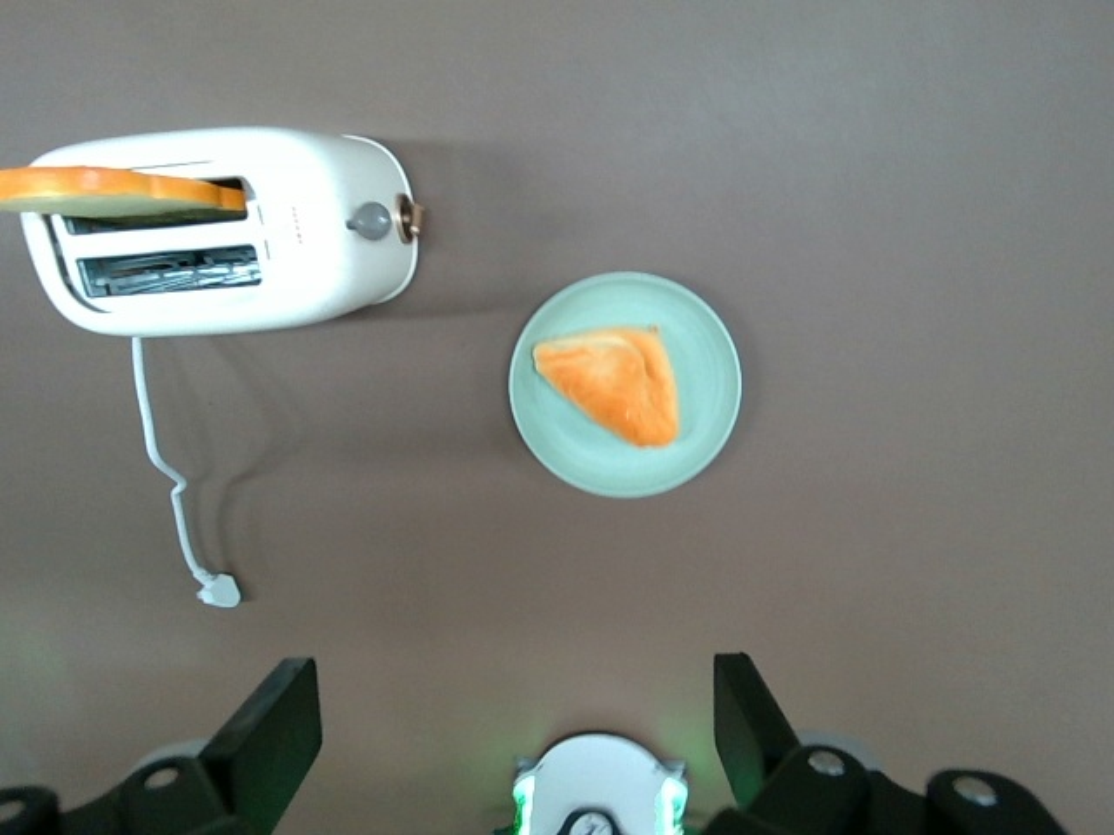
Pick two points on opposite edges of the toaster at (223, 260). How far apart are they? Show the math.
True size ≈ 12.7 cm
Edges: (215, 130), (228, 331)
Size in pixels = √((228 - 215)² + (331 - 130)²) = 201 px
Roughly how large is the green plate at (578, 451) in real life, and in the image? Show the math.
True size ≈ 20.4 cm
Edges: (509, 385), (742, 385)
Size in pixels = 742 - 509 = 233 px
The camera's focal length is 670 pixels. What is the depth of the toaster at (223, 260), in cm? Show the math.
Distance = focal length · true size / size in pixels = 670 · 12.7 / 201 = 42.3 cm
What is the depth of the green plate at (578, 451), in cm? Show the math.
Distance = focal length · true size / size in pixels = 670 · 20.4 / 233 = 58.7 cm
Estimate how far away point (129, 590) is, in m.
0.73
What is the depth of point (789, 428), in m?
0.60
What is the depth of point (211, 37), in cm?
54.6
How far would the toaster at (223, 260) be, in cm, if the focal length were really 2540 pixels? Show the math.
Distance = focal length · true size / size in pixels = 2540 · 12.7 / 201 = 160.5 cm
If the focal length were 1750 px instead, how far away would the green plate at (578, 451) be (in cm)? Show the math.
Distance = focal length · true size / size in pixels = 1750 · 20.4 / 233 = 153.2 cm
